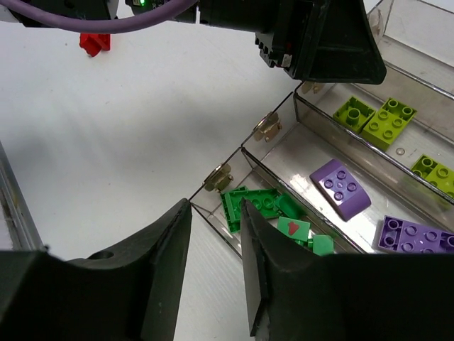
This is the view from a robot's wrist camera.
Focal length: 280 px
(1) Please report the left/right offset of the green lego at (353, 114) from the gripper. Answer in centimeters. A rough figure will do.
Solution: 15 to the right
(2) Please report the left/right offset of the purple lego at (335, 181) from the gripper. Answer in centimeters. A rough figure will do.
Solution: 12 to the right
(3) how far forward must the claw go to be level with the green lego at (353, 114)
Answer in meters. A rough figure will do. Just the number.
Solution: 0.17
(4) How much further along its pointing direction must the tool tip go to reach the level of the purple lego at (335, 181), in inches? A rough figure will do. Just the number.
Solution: 4
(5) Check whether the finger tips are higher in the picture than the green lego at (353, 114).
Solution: no
